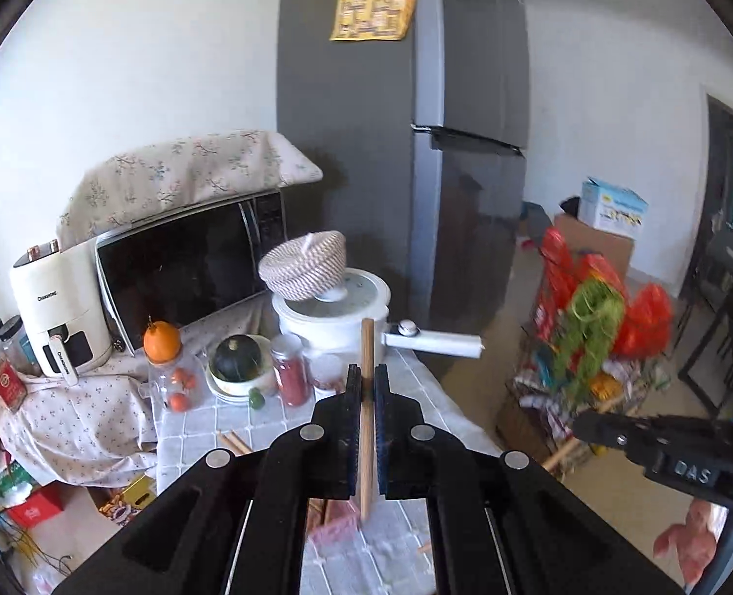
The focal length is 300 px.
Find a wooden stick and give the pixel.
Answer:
[367, 411]

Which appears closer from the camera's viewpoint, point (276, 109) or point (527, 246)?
point (276, 109)

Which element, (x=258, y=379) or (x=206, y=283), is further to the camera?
(x=206, y=283)

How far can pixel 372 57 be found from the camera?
1.804ft

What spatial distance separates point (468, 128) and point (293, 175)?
43.0cm

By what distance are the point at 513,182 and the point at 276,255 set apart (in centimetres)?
94.4

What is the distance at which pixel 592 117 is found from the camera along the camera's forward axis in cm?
165.1

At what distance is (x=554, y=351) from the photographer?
545 mm

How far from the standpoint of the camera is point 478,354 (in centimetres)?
57.9

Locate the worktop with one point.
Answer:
(370,572)

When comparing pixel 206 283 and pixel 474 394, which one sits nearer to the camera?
pixel 206 283

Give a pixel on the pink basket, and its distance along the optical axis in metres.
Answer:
[336,528], 0.296 metres

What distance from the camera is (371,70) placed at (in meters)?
0.569

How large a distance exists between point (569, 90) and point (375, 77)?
7.938ft

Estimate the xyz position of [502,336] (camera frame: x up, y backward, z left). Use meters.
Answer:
(-0.179, -1.275, -0.626)

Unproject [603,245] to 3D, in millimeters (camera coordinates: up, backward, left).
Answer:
(184, -800, -830)

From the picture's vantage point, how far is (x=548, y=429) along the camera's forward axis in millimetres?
564

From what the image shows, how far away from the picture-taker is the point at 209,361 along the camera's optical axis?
1.833ft

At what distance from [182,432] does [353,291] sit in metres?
0.468

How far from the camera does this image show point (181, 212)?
20.08 inches
